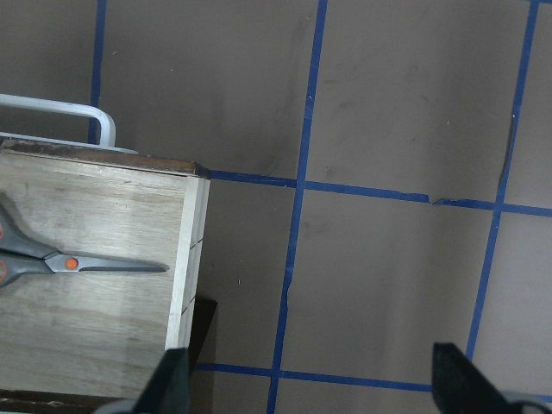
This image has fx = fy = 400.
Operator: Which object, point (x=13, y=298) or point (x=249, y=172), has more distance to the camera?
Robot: Point (x=249, y=172)
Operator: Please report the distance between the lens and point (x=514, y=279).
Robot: 19.3 inches
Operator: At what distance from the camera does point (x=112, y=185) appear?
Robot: 13.8 inches
